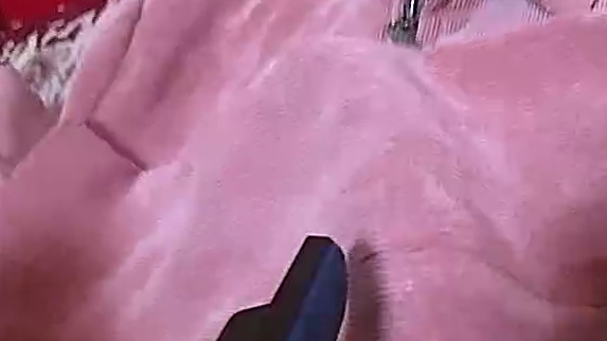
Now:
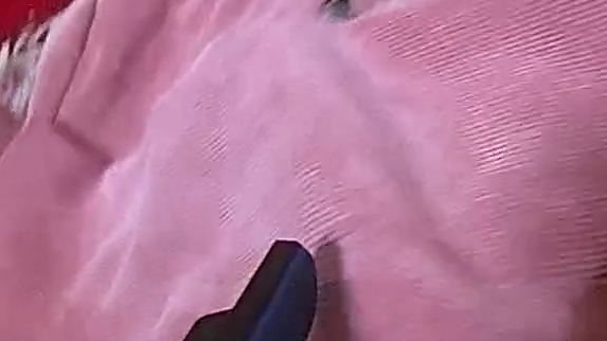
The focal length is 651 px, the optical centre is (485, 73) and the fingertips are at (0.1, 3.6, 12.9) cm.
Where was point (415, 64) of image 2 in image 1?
[491, 94]
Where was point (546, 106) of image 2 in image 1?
out of view
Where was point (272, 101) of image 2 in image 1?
[334, 120]
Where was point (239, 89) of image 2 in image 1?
[298, 106]
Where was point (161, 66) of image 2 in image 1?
[203, 77]
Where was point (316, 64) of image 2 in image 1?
[385, 87]
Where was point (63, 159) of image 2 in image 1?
[95, 160]
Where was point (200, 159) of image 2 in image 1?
[251, 172]
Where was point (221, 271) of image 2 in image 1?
[266, 280]
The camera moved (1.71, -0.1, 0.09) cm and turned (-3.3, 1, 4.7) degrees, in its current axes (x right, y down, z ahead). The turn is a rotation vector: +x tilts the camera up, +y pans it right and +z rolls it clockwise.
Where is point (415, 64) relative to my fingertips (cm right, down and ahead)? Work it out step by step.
Match in image 1: (491, 94)
Lens distortion: small
Corrected for the turn = (491, 94) rotated by (3.3, -1, -4.7) degrees = (480, 56)
Disparity in x = 480 - 415 = 65 px
Pixels from centre = 480 - 485 = -5 px
Depth = (focal length * move right - pixels from centre * move ahead) / disparity = (651 * 1.71 - (-5) * 0.09) / 65 = (1113.21 - (-0.45)) / 65 = 1113.66 / 65 = 17.1 cm
Right of the camera = (x - centre x) * depth / focal length = (415 - 485) * 17.1 / 651 = -1.8 cm
Down from the camera = (y - centre y) * depth / focal length = (64 - 73) * 17.1 / 651 = -0.2 cm
Offset = (right, down, depth) - fingertips = (-1.8, -0.2, 17.1) - (0.1, 3.6, 12.9) = (-1.9, -3.8, 4.2) cm
Would closing now pinch that exact spot? no
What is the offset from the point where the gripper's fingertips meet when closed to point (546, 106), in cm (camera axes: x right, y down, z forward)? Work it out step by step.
Match in image 1: out of view, so can't triangulate
Estimated depth: about 14.8 cm
Right of the camera = (x - centre x) * depth / focal length = (546 - 485) * 14.8 / 651 = 1.4 cm
Down from the camera = (y - centre y) * depth / focal length = (106 - 73) * 14.8 / 651 = 0.8 cm
Offset = (right, down, depth) - fingertips = (1.4, 0.8, 14.8) - (0.1, 3.6, 12.9) = (1.3, -2.8, 1.9) cm
Would closing now pinch that exact spot? no
